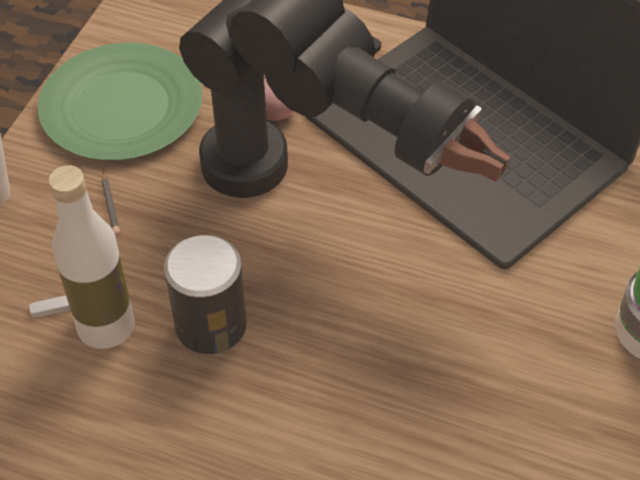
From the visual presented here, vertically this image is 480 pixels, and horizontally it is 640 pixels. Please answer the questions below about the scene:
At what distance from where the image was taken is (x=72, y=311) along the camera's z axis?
1172mm

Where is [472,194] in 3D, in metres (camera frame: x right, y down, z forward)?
(0.170, -0.051, 1.313)

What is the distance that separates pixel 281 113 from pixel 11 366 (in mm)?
423

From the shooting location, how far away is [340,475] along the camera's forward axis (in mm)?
1117

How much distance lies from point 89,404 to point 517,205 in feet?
1.665

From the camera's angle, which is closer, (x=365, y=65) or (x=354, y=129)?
(x=365, y=65)

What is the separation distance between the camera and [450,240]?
128.9cm

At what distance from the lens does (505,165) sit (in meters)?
1.084

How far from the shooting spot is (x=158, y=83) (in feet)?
4.712

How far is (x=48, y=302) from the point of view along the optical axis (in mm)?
1231

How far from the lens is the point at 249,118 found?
1257 millimetres

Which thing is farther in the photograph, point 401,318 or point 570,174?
point 570,174

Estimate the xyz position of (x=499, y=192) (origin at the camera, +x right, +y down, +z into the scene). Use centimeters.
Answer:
(20.0, -5.3, 131.5)

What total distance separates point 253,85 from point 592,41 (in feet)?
1.239

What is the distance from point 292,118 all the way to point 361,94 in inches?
12.13

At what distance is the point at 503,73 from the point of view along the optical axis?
142.1 centimetres

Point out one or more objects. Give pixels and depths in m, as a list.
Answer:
- pencil (110, 205): 1.314 m
- laptop (532, 110): 1.391 m

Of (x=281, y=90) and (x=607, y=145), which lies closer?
(x=281, y=90)
